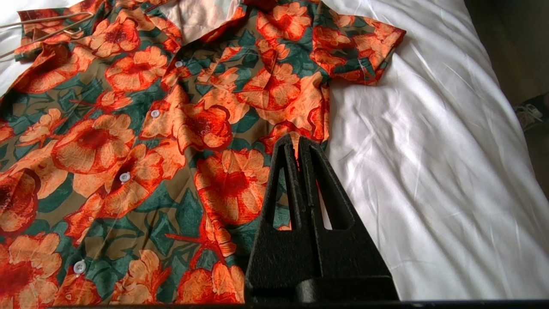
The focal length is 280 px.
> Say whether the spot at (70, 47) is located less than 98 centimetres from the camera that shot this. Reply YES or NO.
YES
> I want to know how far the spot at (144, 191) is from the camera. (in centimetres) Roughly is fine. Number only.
34
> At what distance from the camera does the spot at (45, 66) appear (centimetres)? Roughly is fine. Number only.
46
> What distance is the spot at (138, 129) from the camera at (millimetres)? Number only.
394
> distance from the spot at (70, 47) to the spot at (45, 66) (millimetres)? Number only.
54
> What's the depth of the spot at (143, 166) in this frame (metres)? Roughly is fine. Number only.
0.36
